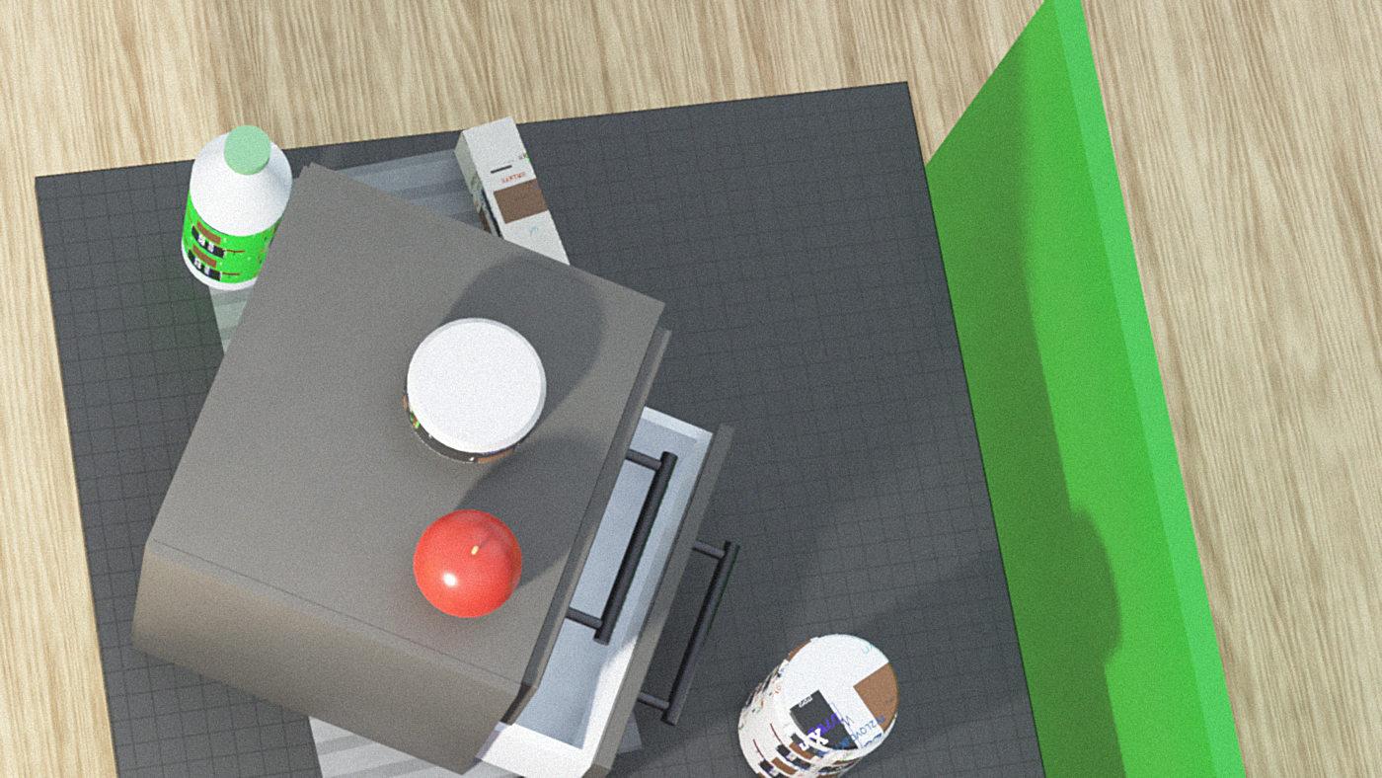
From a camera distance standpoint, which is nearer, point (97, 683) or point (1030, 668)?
point (1030, 668)

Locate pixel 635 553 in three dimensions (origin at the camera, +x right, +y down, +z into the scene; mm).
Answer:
(-35, 104, 2400)

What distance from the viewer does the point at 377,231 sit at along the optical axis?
235.8 centimetres

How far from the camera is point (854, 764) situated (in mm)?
2533

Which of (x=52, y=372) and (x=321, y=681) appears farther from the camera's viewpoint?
(x=52, y=372)

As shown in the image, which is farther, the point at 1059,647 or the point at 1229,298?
the point at 1229,298

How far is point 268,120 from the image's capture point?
330.0cm

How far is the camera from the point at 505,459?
2.332m

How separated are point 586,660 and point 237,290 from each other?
35.4 cm

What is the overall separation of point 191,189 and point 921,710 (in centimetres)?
62.0

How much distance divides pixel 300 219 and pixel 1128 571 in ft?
2.175

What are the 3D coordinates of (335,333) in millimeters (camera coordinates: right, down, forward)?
(-220, -34, 2335)

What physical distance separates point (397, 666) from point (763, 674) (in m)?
0.369

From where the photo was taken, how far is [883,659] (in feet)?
8.137

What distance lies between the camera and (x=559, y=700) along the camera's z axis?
2575 millimetres

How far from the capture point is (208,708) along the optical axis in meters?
2.543

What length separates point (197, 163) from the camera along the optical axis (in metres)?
2.488
